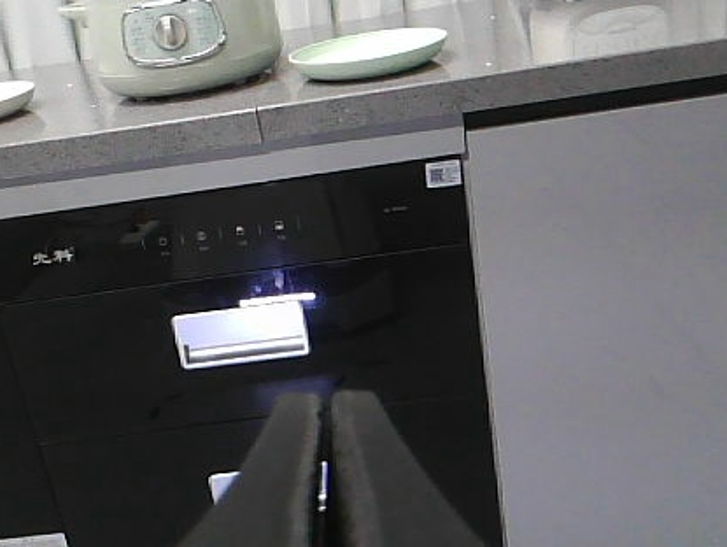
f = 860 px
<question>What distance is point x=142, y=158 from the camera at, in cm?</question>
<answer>Around 103.0 centimetres.</answer>
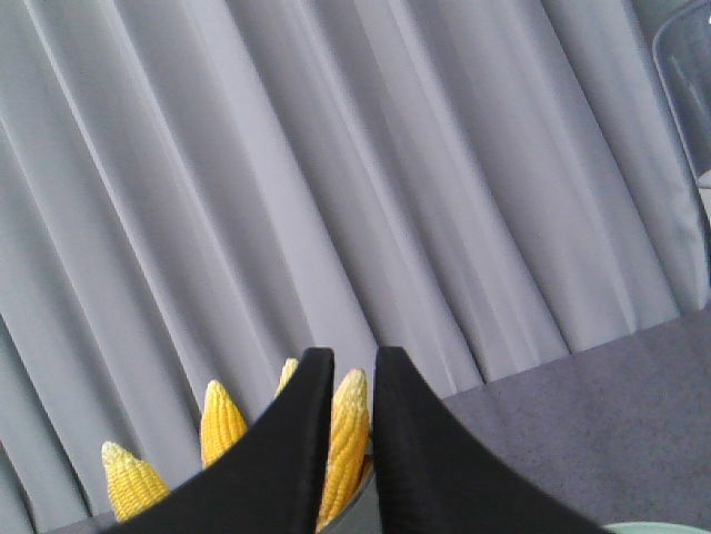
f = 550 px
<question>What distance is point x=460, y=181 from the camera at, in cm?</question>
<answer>Around 80.3 centimetres.</answer>
